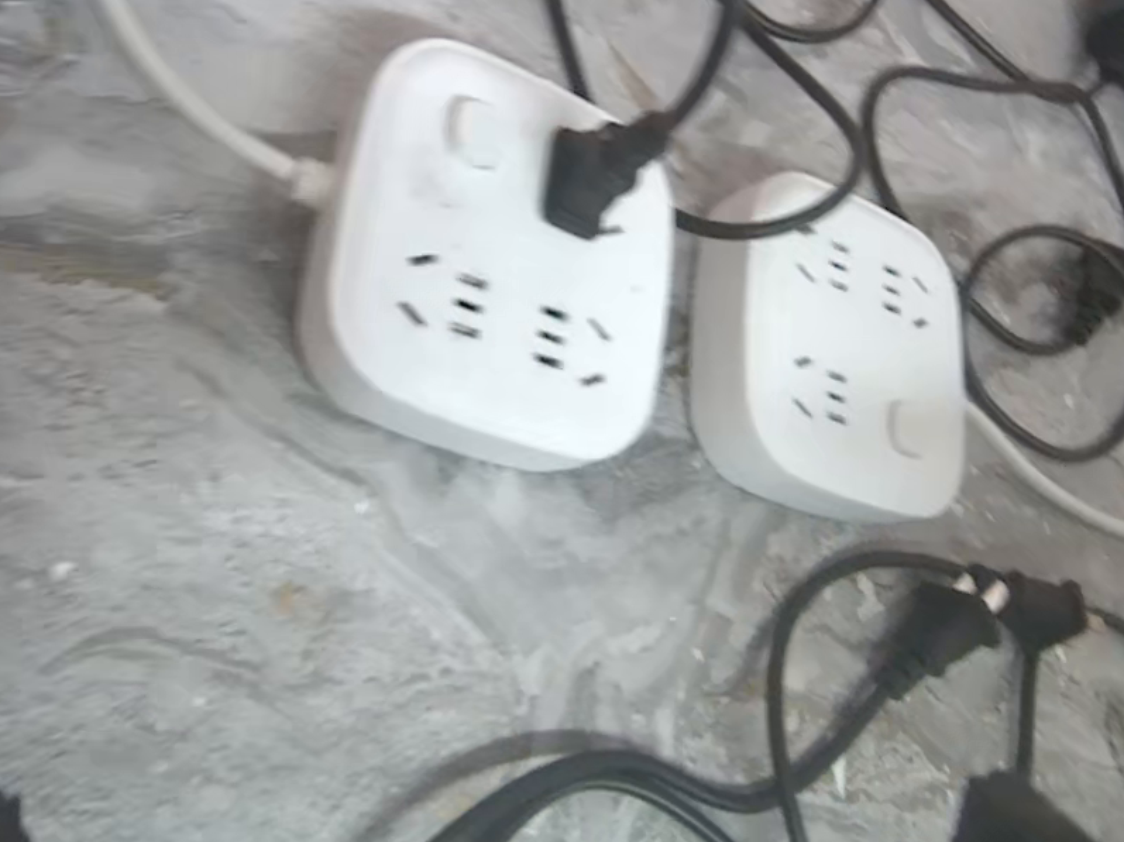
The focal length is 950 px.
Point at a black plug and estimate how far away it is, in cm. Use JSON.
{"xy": [597, 157], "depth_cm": 24.1}
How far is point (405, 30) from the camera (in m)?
0.283
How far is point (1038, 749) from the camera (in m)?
0.340
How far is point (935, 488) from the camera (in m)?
0.301
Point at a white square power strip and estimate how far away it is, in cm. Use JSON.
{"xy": [484, 333], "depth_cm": 23.5}
